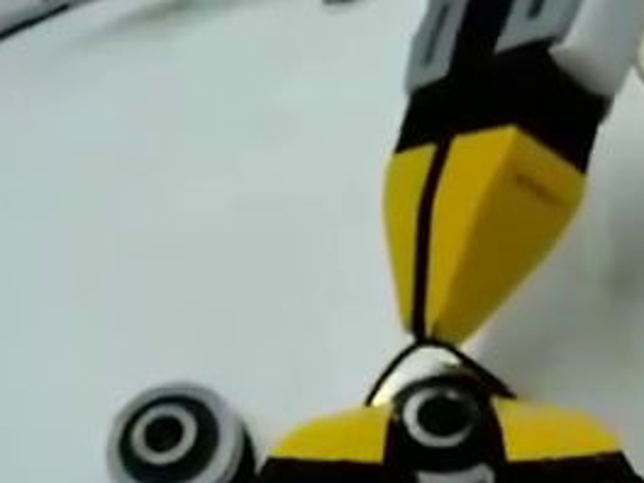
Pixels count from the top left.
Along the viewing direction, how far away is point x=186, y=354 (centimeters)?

18.5 cm.

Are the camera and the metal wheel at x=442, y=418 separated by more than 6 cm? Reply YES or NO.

YES.

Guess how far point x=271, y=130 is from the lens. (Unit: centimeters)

32.6 cm.

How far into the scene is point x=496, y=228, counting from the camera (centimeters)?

10.4 cm.

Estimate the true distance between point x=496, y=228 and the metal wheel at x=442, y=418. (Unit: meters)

0.055 m.

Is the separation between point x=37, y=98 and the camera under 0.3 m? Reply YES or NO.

NO.

